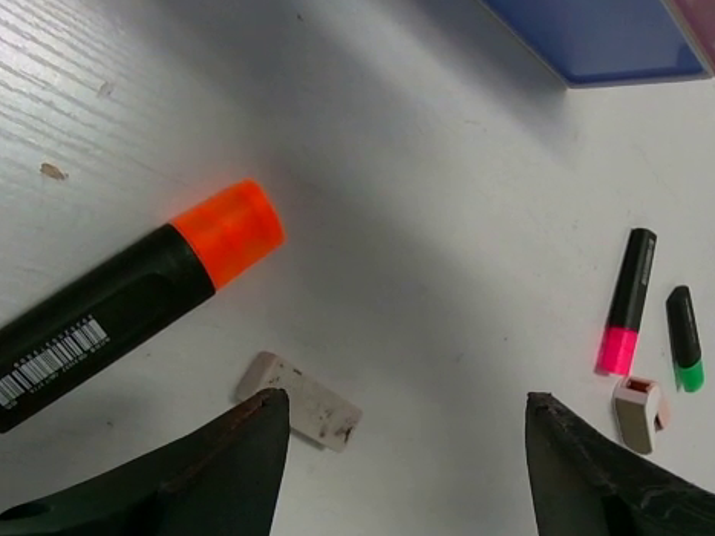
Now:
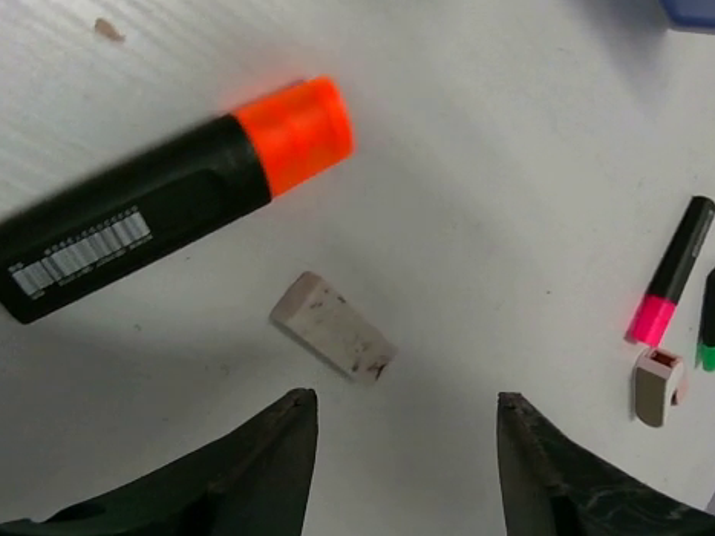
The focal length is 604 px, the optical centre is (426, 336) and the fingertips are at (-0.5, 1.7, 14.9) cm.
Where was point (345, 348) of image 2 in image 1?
[309, 417]
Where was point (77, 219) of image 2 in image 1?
[40, 333]
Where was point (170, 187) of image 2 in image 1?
[121, 293]
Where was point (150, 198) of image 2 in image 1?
[104, 305]
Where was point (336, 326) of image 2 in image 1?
[295, 397]
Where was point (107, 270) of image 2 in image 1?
[73, 374]
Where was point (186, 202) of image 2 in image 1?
[136, 305]
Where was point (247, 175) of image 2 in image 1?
[189, 273]
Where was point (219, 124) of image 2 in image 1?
[159, 233]
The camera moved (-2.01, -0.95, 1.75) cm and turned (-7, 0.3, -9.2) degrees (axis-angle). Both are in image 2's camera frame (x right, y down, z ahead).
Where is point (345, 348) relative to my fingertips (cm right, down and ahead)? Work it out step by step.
Same point in image 1: (309, 417)
Lens distortion: small
With the camera's turn undone = (309, 417) rotated by (7, -0.3, 9.2) degrees = (301, 323)
Shift in x = 301 - 345 = -44 px
Pixels from centre = 301 - 426 = -125 px
Depth = (focal length · move right - pixels from centre · move ahead) / shift = (604 · (-2.01) - (-125) · 1.75) / (-44) = (-1214.04 - (-218.75)) / (-44) = -995.29 / (-44) = 22.6 cm
Right of the camera = (x - centre x) · depth / focal length = (345 - 426) · 22.6 / 604 = -3.0 cm
Down from the camera = (y - centre y) · depth / focal length = (348 - 336) · 22.6 / 604 = 0.4 cm
From the fingertips = (right, down, depth) - fingertips = (-3.0, 0.4, 22.6) - (-0.5, 1.7, 14.9) = (-2.5, -1.3, 7.7) cm
Is that point where the fingertips would close? no
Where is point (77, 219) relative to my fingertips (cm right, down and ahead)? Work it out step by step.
Same point in image 1: (40, 333)
Lens distortion: small
With the camera's turn undone = (40, 333) rotated by (7, -0.3, 9.2) degrees = (41, 196)
Shift in x = 41 - 77 = -36 px
Pixels from centre = 41 - 426 = -385 px
Depth = (focal length · move right - pixels from centre · move ahead) / shift = (604 · (-2.01) - (-385) · 1.75) / (-36) = (-1214.04 - (-673.75)) / (-36) = -540.29 / (-36) = 15.0 cm
Right of the camera = (x - centre x) · depth / focal length = (77 - 426) · 15.0 / 604 = -8.7 cm
Down from the camera = (y - centre y) · depth / focal length = (219 - 336) · 15.0 / 604 = -2.9 cm
From the fingertips = (right, down, depth) - fingertips = (-8.7, -2.9, 15.0) - (-0.5, 1.7, 14.9) = (-8.2, -4.6, 0.1) cm
Is that point where the fingertips would close? no
